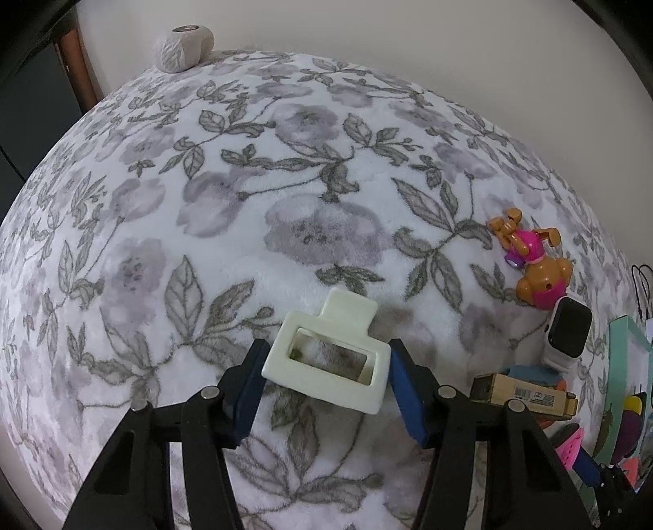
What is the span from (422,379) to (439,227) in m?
0.12

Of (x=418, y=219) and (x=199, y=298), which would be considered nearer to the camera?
(x=199, y=298)

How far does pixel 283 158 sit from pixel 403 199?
0.09m

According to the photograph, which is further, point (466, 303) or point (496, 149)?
point (496, 149)

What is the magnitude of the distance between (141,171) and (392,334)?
0.789 ft

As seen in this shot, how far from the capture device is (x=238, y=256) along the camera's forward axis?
140 mm

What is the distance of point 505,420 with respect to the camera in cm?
5.3

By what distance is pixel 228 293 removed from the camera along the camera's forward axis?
13.2 cm

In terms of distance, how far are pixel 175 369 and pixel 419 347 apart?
0.14 meters

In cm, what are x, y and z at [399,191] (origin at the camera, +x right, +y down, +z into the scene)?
(5.3, -6.4, 16.8)

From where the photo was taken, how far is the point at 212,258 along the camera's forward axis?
139mm

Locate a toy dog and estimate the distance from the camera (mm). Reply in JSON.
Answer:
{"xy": [535, 265], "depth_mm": 127}

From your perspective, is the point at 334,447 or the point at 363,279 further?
the point at 363,279

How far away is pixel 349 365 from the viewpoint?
4.81 inches

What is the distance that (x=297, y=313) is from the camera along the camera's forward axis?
4.41 inches

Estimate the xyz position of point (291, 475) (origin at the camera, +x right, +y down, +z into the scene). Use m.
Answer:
(-0.017, 0.099, 0.098)

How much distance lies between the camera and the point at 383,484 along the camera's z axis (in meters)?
0.10

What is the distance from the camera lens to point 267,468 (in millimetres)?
99

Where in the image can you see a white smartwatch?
[567, 334]

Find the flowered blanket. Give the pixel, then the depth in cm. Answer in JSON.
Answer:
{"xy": [253, 171], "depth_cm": 16.6}
